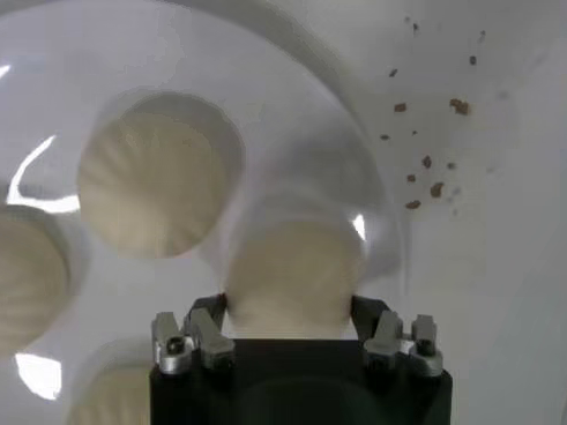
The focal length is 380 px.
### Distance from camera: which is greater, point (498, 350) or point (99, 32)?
point (498, 350)

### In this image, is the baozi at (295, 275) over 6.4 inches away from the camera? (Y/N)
Y

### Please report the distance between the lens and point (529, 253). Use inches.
11.5 inches

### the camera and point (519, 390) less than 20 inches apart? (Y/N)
Y

